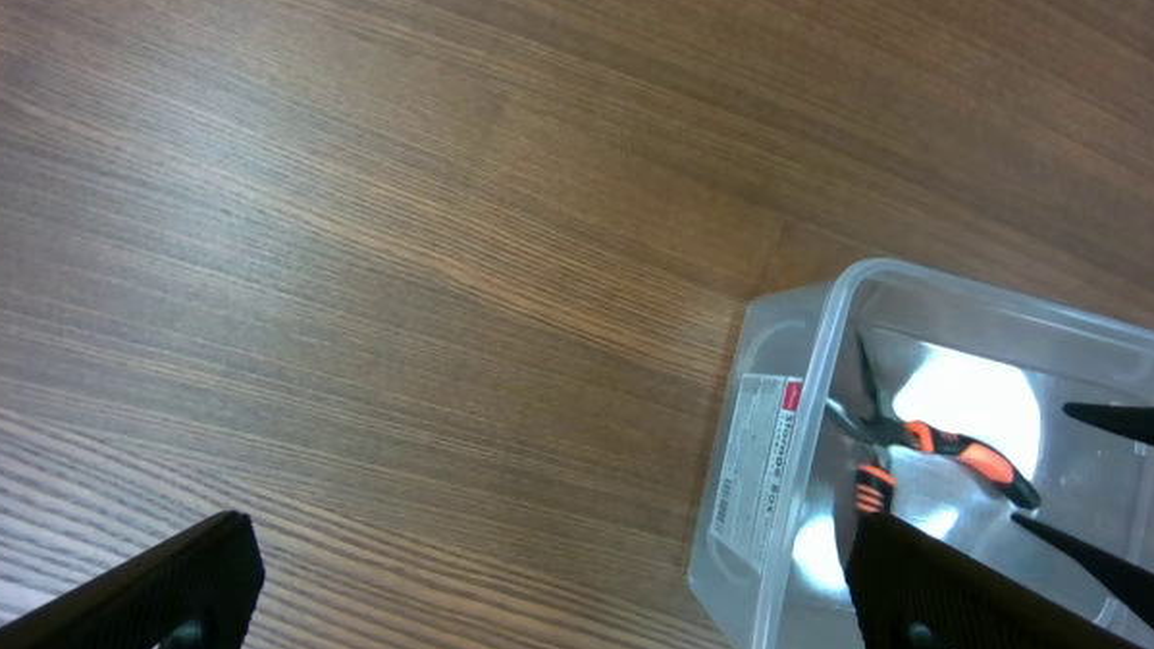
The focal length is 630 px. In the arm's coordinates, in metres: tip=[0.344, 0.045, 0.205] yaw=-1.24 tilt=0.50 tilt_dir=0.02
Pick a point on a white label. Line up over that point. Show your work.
White label: pixel (765, 405)
Where the gripper would land: (483, 398)
Gap right in the image ≈ 0.121 m
Gap up in the image ≈ 0.002 m
Image right, in the arm's axes = (cos(yaw), sin(yaw)) = (cos(-1.24), sin(-1.24)) = (0.325, -0.946)
Image up, in the arm's axes = (-sin(yaw), cos(yaw)) = (0.946, 0.325)
Move = gap right × image right + gap up × image up = 0.121 × (0.325, -0.946) + 0.002 × (0.946, 0.325) = (0.041, -0.114) m
Target = tip + move = (0.344, 0.045) + (0.041, -0.114) = (0.385, -0.069) m
Length of the move = √(0.041² + (-0.114)²) = 0.121 m
Lined up already (within 0.02 m)? 0.121 ≥ 0.02, so no
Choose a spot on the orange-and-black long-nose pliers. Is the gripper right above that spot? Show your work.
Orange-and-black long-nose pliers: pixel (881, 432)
Where the gripper would land: (483, 398)
Gap right in the image ≈ 0.216 m
Gap up in the image ≈ -0.019 m
Image right, in the arm's axes = (cos(yaw), sin(yaw)) = (cos(-1.24), sin(-1.24)) = (0.325, -0.946)
Image up, in the arm's axes = (-sin(yaw), cos(yaw)) = (0.946, 0.325)
Move = gap right × image right + gap up × image up = 0.216 × (0.325, -0.946) + (-0.019) × (0.946, 0.325) = (0.052, -0.211) m
Target = tip + move = (0.344, 0.045) + (0.052, -0.211) = (0.396, -0.166) m
Length of the move = √(0.052² + (-0.211)²) = 0.217 m
Lined up (within 0.02 m)? 0.217 ≥ 0.02, so no
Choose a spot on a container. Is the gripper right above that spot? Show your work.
Container: pixel (989, 355)
Where the gripper would land: (483, 398)
Gap right in the image ≈ 0.292 m
Gap up in the image ≈ 0.023 m
Image right, in the arm's axes = (cos(yaw), sin(yaw)) = (cos(-1.24), sin(-1.24)) = (0.325, -0.946)
Image up, in the arm's axes = (-sin(yaw), cos(yaw)) = (0.946, 0.325)
Move = gap right × image right + gap up × image up = 0.292 × (0.325, -0.946) + 0.023 × (0.946, 0.325) = (0.117, -0.269) m
Target = tip + move = (0.344, 0.045) + (0.117, -0.269) = (0.461, -0.224) m
Length of the move = √(0.117² + (-0.269)²) = 0.293 m
Lined up (within 0.02 m)? 0.293 ≥ 0.02, so no
